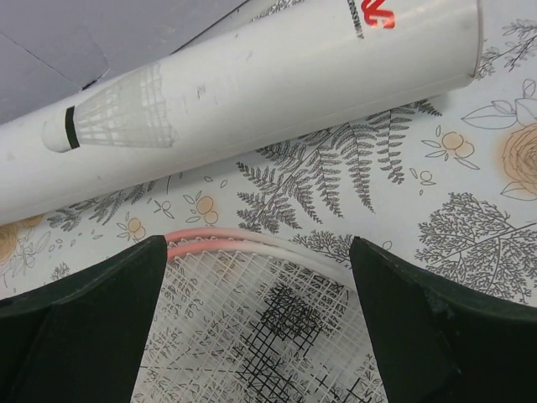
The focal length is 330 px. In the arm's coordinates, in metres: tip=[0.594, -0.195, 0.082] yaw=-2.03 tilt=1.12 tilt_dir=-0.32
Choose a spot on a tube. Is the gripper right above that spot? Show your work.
Tube: at (294, 75)
Spot straight below the gripper: (284, 253)
Gap right in the image ≈ 0.020 m
Gap up in the image ≈ 0.077 m
Image right, in the arm's axes = (cos(yaw), sin(yaw)) = (cos(-2.03), sin(-2.03)) = (-0.443, -0.896)
Image up, in the arm's axes = (-sin(yaw), cos(yaw)) = (0.896, -0.443)
Move = gap right × image right + gap up × image up = 0.020 × (-0.443, -0.896) + 0.077 × (0.896, -0.443) = (0.060, -0.052) m
New position = tip + move = (0.594, -0.195) + (0.060, -0.052) = (0.654, -0.247) m
Length of the move = √(0.060² + (-0.052)²) = 0.079 m
Lined up (within 0.02 m)? 0.079 ≥ 0.02, so no
